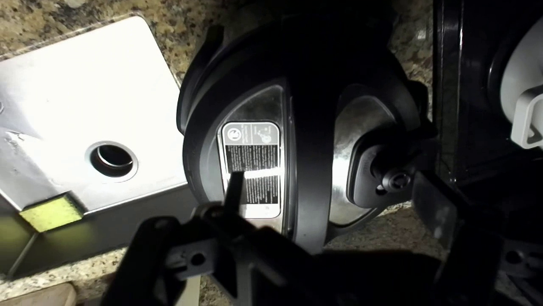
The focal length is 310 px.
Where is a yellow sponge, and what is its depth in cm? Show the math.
Position in the image: (55, 213)
Edges: (28, 222), (75, 205)
Size in pixels = √((75 - 28)² + (222 - 205)²) = 50 px
True size ≈ 12.6 cm
Depth = focal length · true size / size in pixels = 310 · 12.6 / 50 = 78.1 cm
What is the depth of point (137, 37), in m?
0.577
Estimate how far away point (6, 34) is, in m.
0.412
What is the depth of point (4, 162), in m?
0.681
